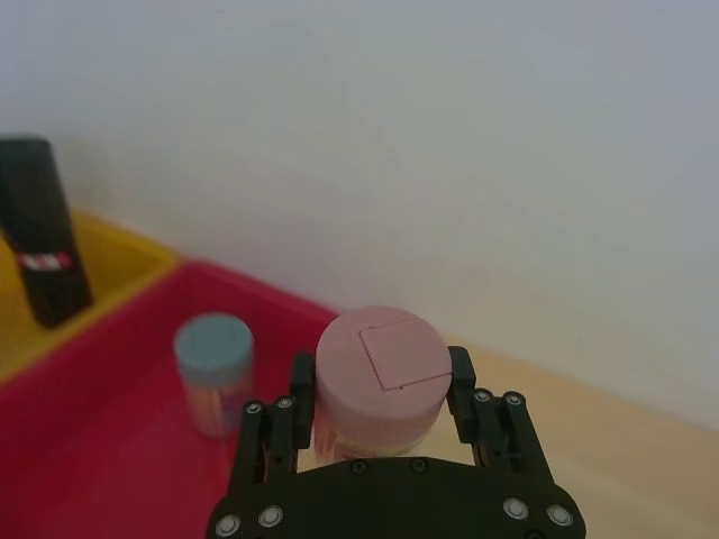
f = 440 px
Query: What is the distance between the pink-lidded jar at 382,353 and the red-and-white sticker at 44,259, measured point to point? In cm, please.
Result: 32.2 cm or so.
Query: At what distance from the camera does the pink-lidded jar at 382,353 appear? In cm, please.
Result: It's about 14.4 cm away.
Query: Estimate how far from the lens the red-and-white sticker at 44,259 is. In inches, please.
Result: It's 13.4 in away.
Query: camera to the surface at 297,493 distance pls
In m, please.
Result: 0.104 m or so.
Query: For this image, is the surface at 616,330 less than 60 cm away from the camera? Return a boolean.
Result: true
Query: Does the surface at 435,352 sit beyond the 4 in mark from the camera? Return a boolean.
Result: true
